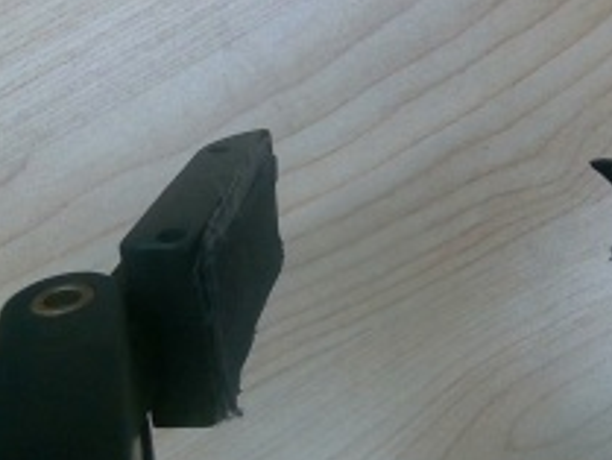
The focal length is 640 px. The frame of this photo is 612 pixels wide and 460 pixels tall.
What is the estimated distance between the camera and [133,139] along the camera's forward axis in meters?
0.18

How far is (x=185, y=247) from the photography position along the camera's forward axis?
7.9 centimetres

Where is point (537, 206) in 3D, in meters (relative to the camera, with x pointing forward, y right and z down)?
(0.163, 0.062, -0.006)

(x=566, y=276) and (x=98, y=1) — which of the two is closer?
(x=566, y=276)

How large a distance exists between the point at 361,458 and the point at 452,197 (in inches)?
2.89

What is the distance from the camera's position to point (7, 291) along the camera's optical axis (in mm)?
191

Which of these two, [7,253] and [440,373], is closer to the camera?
[440,373]

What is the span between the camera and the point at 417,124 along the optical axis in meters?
0.17

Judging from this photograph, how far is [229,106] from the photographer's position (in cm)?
17.9

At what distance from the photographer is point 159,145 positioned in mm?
183

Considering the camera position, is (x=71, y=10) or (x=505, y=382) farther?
(x=71, y=10)

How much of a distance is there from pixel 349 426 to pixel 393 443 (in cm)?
1.3

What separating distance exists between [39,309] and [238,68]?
0.373 feet

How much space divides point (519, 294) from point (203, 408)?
10.4 cm

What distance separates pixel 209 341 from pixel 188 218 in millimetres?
16

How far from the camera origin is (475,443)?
166 millimetres

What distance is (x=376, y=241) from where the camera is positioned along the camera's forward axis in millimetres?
171

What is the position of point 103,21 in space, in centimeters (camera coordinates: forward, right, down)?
(18.6, -5.6, -5.9)

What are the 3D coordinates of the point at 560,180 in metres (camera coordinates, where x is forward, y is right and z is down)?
(0.162, 0.068, -0.013)

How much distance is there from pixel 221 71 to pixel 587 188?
0.10 m

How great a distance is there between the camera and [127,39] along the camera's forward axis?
18.4 centimetres
